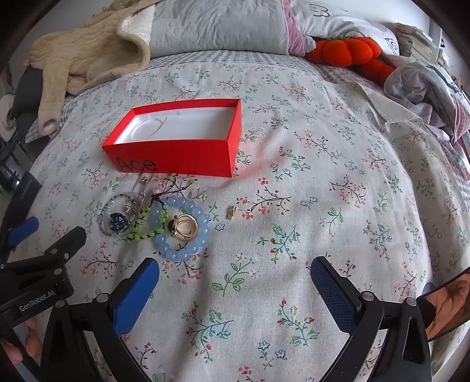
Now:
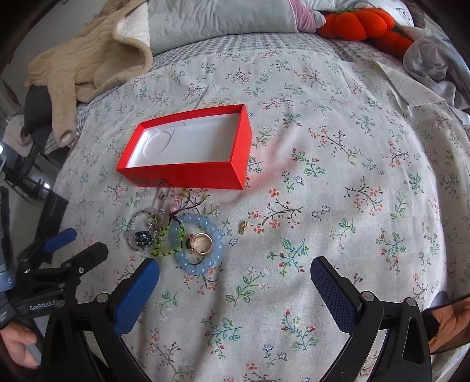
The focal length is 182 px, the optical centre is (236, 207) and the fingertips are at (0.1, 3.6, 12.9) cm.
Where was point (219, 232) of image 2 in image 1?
[205, 216]
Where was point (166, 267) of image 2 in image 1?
[142, 252]
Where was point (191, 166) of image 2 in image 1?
[186, 142]
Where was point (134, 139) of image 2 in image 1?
[124, 122]
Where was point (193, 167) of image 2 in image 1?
[187, 144]
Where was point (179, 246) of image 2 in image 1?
[161, 227]
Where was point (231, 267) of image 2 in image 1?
[217, 253]
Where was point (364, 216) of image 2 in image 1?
[350, 207]
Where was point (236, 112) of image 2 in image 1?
[232, 106]
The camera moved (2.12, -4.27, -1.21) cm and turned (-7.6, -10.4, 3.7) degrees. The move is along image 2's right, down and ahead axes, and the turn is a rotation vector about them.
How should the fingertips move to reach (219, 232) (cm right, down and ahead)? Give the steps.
Same point in image 1: (205, 216)
Lens distortion: small
With the camera's turn undone = (205, 216) rotated by (7.6, 10.4, -3.7) degrees = (238, 193)
Disparity in y = 193 − 232 = -39 px
Pixels from centre = 193 − 207 = -14 px
Depth = (focal length × move down − pixels from centre × move ahead) / disparity = (182 × (-4.27) − (-14) × (-1.21)) / (-39) = (-777.14 − 16.94) / (-39) = -794.08 / (-39) = 20.4 cm
Right of the camera = (x − centre x) × depth / focal length = (219 − 236) × 20.4 / 182 = -1.9 cm
Down from the camera = (y − centre y) × depth / focal length = (232 − 207) × 20.4 / 182 = 2.8 cm
Offset = (right, down, depth) − fingertips = (-1.9, 2.8, 20.4) − (0.1, 3.6, 12.9) = (-2.0, -0.8, 7.5) cm
Between the fingers? no
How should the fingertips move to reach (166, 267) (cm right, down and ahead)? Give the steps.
Same point in image 1: (142, 252)
Lens distortion: large, but it mostly cancels out here
With the camera's turn undone = (142, 252) rotated by (7.6, 10.4, -3.7) degrees = (184, 229)
Disparity in y = 229 − 267 = -38 px
Pixels from centre = 229 − 207 = 22 px
Depth = (focal length × move down − pixels from centre × move ahead) / disparity = (182 × (-4.27) − 22 × (-1.21)) / (-38) = (-777.14 − (-26.62)) / (-38) = -750.52 / (-38) = 19.8 cm
Right of the camera ≈ -8.3 cm
Down from the camera ≈ 7.2 cm
Offset = (right, down, depth) − fingertips = (-8.3, 7.2, 19.8) − (0.1, 3.6, 12.9) = (-8.4, 3.6, 6.9) cm
Between the fingers? no
